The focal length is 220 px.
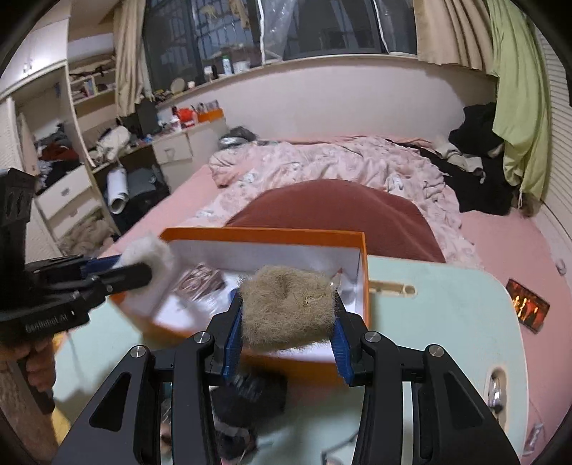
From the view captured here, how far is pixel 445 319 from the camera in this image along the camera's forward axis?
0.166m

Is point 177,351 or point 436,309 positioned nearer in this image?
point 177,351

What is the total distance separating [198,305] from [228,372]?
0.208m

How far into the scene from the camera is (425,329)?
6.57 inches

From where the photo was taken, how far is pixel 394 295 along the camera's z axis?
21.2 cm

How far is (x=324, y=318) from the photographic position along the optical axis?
3.58 inches

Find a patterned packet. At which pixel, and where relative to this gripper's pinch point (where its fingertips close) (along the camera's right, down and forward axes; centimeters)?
[202,283], offset (-9.8, 2.6, 13.9)

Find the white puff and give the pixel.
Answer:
(150,252)

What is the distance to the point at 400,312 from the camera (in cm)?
19.3

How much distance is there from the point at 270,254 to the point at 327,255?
0.211 ft

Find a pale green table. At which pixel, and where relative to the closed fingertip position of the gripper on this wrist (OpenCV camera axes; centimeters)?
(440,315), offset (17.2, 4.9, 4.3)

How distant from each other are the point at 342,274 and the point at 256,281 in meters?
0.148

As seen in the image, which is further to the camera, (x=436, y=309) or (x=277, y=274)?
(x=436, y=309)

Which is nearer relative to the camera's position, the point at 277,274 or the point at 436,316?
the point at 277,274

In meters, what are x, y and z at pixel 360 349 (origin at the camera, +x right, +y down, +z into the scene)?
(0.030, 0.041, 0.067)

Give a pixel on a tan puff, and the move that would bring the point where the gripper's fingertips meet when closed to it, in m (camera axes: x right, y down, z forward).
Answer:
[286, 309], offset (0.003, -0.001, -0.031)

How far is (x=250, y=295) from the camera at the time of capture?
0.105 meters

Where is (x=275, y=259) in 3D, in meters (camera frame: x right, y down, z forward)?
(-0.002, 0.028, 0.248)

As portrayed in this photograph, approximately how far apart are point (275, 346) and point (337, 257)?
14.9 centimetres

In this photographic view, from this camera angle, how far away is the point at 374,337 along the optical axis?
0.069 meters

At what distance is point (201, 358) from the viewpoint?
0.063 m
